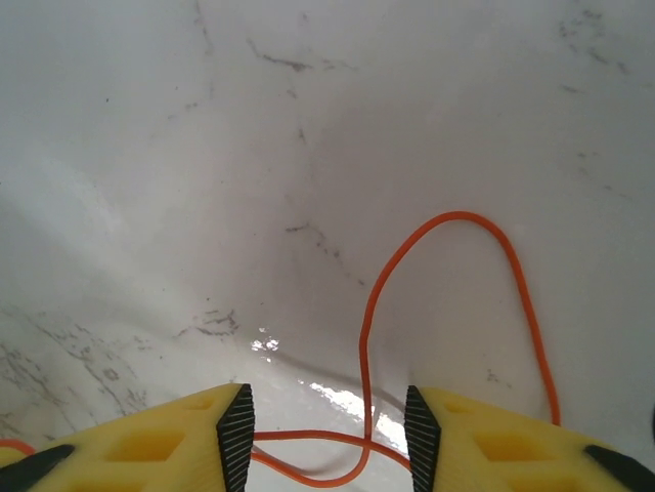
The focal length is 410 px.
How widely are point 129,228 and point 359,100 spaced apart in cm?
7.4

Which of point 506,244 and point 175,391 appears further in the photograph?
point 175,391

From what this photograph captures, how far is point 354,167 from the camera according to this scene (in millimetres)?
96

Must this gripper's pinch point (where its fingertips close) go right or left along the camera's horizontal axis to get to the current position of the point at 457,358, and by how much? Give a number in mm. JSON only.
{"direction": "right", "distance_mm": 31}

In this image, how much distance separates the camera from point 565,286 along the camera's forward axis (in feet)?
0.287

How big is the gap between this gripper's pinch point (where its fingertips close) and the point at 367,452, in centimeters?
2.5

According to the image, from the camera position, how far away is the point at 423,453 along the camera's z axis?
78 millimetres

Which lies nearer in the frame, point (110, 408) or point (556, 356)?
point (556, 356)

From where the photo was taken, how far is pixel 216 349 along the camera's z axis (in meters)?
0.114

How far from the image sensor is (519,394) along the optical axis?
94mm

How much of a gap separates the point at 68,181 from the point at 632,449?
16.1cm

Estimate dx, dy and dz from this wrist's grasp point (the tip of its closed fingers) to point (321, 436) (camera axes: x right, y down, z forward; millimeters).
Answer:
(-2, 16, 17)

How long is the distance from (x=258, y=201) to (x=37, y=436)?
12.1cm

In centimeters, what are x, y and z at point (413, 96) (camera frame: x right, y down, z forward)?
(1.9, -3.4, 8.9)

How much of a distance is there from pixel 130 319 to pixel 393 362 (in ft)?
0.258

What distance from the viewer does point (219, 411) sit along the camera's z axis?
7.5 cm

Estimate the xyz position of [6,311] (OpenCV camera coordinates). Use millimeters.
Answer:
(-108, 21, 135)

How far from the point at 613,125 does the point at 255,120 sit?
0.078 metres

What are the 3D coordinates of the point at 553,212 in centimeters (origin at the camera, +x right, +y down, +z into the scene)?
(4.8, -0.8, 8.6)

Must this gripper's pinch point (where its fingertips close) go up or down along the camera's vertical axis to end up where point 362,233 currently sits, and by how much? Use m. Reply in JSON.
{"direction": "up", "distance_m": 0.039}

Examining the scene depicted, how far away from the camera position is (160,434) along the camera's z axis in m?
0.071

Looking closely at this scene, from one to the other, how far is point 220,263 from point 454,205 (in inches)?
2.45

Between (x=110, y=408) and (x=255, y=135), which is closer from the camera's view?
(x=255, y=135)

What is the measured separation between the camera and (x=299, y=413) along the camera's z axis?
111 millimetres

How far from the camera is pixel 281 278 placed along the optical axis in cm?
10.5
